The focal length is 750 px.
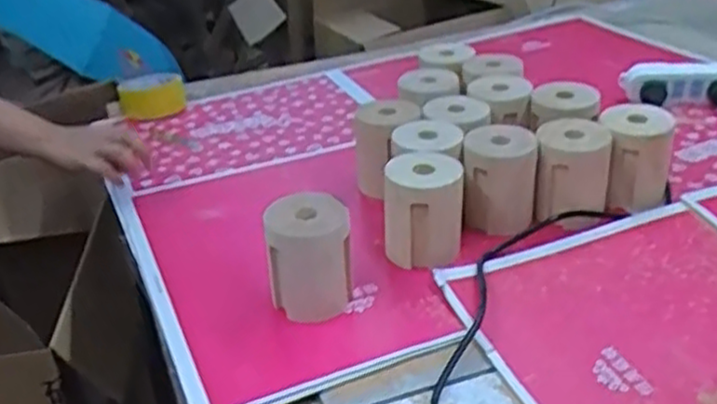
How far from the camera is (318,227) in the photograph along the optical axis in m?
0.683

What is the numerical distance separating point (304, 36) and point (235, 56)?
735 mm

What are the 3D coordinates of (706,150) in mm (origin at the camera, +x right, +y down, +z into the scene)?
(437, -65, 941)

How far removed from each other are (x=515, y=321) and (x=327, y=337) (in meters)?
0.177

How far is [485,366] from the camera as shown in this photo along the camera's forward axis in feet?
2.142

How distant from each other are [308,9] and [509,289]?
1.184 meters

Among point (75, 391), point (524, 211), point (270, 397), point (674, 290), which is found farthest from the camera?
point (75, 391)

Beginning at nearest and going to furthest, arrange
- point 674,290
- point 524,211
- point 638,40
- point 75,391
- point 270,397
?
1. point 270,397
2. point 674,290
3. point 524,211
4. point 75,391
5. point 638,40

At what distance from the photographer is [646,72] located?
40.58 inches

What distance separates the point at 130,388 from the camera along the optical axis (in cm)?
103.4

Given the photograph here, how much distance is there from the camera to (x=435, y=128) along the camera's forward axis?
32.89 inches

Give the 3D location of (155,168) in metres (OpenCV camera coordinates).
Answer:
(-0.263, -0.044, 0.970)

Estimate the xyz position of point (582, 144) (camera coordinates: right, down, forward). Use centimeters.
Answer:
(23.7, -6.1, 79.3)

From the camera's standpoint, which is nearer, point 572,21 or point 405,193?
point 405,193

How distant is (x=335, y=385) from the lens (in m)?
0.649

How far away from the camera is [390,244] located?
772mm

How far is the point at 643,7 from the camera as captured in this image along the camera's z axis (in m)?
1.409

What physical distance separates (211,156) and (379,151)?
0.975 ft

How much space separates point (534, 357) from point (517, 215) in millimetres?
193

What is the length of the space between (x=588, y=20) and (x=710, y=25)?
211 mm

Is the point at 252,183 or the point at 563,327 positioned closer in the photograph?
the point at 563,327

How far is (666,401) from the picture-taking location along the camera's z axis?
0.614 meters

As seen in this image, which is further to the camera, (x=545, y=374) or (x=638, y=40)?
(x=638, y=40)
